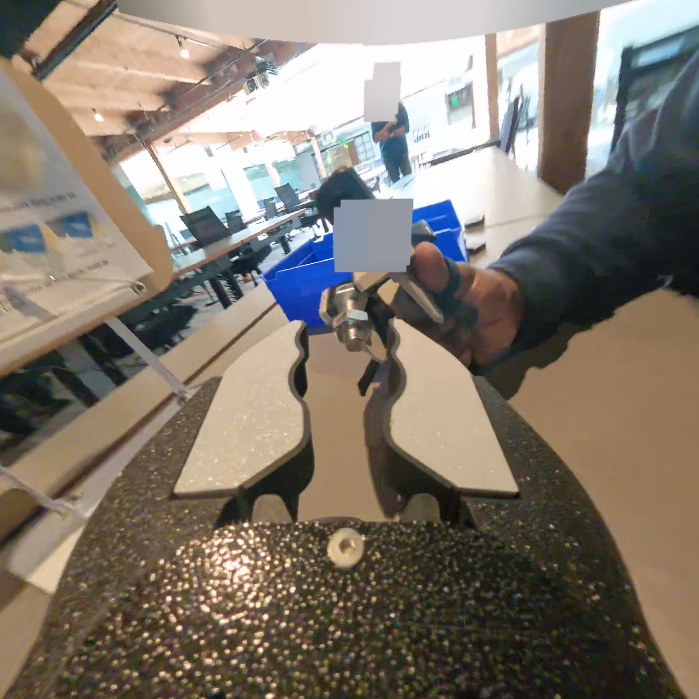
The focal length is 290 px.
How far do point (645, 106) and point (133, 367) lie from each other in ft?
9.81

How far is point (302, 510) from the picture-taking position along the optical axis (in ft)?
0.70

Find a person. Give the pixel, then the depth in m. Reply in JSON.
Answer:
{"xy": [393, 151], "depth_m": 4.581}

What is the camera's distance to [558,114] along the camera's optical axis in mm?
1302

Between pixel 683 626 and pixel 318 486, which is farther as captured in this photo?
pixel 318 486

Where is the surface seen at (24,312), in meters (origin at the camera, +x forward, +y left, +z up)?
(0.246, 0.272, 0.031)

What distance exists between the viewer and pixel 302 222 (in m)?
4.42

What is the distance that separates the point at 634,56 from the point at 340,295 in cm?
170.8

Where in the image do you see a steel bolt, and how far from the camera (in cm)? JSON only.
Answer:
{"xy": [342, 299], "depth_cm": 15.0}

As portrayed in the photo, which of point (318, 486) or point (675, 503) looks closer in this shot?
point (675, 503)

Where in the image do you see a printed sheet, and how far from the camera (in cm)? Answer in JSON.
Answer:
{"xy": [56, 245], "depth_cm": 27.2}

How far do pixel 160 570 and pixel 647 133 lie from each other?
1.467 feet

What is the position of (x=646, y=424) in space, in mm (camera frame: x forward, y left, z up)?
(192, -195, -49)

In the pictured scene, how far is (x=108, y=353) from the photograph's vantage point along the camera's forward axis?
6.096ft

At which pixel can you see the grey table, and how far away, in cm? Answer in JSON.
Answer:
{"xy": [586, 435], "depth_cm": 19.8}

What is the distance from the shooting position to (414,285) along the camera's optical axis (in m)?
0.17

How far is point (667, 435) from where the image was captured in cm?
18.2

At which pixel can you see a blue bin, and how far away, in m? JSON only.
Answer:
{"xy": [299, 291], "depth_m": 0.441}

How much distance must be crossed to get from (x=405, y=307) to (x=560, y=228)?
0.657ft

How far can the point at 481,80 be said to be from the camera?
4.51 metres

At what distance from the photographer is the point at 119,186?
0.33m

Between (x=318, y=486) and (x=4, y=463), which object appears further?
(x=4, y=463)
